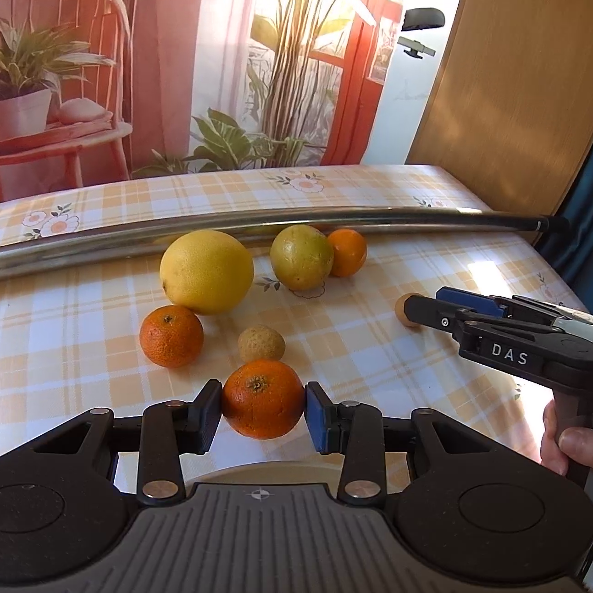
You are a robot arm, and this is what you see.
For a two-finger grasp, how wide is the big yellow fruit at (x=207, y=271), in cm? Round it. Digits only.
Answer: 6
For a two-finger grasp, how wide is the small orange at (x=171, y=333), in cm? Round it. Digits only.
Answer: 4
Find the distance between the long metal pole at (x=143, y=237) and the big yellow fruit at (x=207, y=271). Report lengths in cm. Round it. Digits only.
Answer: 8
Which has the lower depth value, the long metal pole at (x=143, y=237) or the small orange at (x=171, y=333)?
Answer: small orange
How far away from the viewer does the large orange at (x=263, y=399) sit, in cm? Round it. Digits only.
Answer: 12
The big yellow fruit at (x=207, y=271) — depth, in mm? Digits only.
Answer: 198
